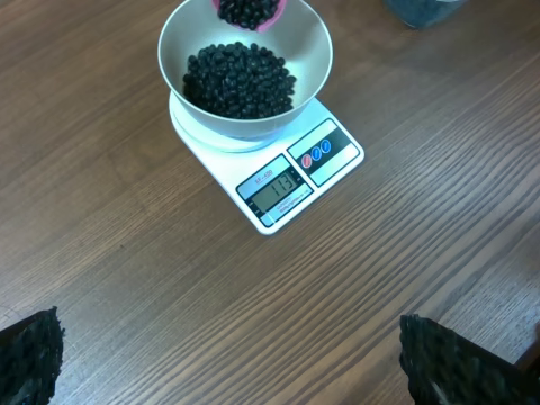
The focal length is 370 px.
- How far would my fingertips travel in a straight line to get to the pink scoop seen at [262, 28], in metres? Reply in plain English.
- The gap between the jaw tips and the pink scoop seen at [262, 28] is about 0.306 m.
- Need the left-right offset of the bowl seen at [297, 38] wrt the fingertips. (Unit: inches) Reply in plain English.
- The lateral move that lines the hand up with the bowl seen at [297, 38] is 2.5 in to the right.
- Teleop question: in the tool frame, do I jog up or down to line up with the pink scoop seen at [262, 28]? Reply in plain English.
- To aim directly at the pink scoop seen at [262, 28], the end effector must shift, in its own frame, up.
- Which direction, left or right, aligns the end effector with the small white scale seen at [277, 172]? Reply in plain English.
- Aligning the TCP with the small white scale seen at [277, 172] requires a shift to the right.
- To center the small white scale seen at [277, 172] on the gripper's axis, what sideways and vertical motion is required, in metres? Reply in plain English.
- The in-plane displacement from the gripper axis to the small white scale seen at [277, 172] amounts to 0.041 m to the right and 0.071 m down.
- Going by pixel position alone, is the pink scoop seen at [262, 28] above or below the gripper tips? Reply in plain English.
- In the image, the pink scoop seen at [262, 28] is above the gripper tips.
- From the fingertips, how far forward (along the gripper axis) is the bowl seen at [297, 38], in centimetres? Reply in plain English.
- The bowl seen at [297, 38] lies ahead of the gripper tips, along the gripper axis, by 36.1 cm.
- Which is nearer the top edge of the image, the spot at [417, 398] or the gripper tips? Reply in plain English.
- The gripper tips are closer to the top edge than the spot at [417, 398].
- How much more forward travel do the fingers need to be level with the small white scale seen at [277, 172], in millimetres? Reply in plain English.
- In the pointing direction, the distance still to close between the jaws and the small white scale seen at [277, 172] is 298 mm.
